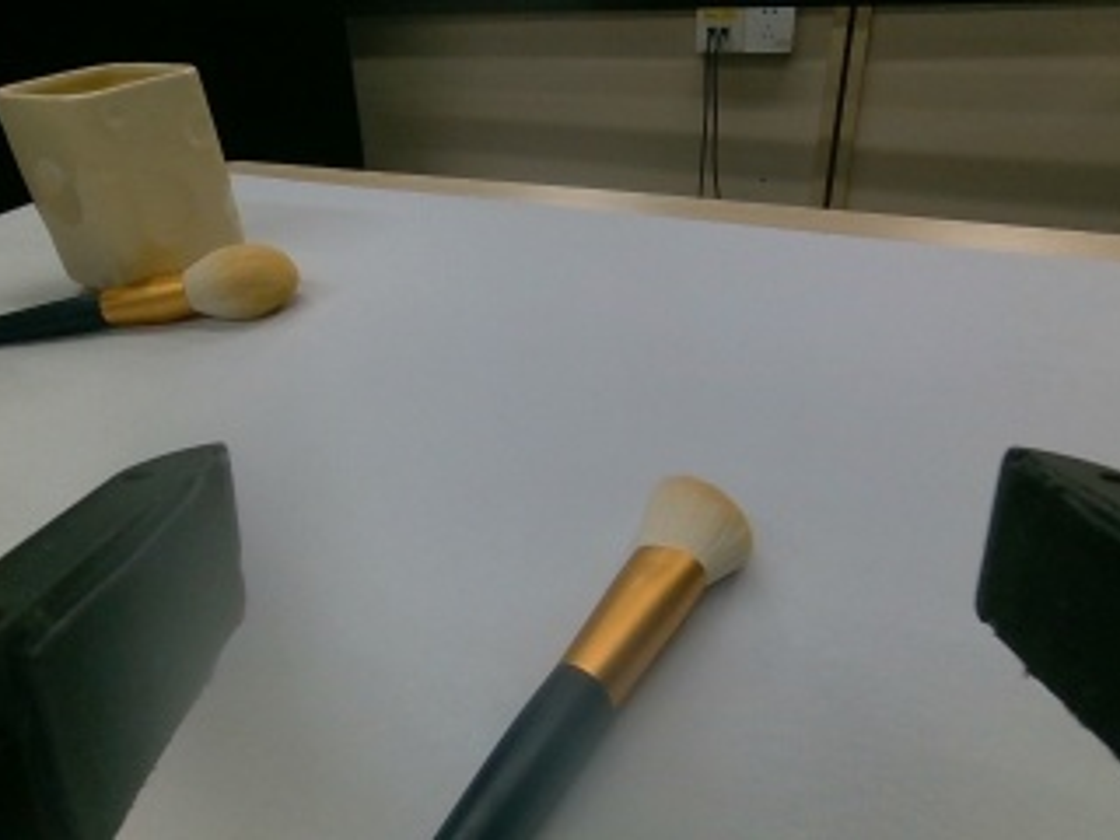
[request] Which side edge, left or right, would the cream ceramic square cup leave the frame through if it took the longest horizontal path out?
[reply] right
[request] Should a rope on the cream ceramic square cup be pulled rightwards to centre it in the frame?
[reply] yes
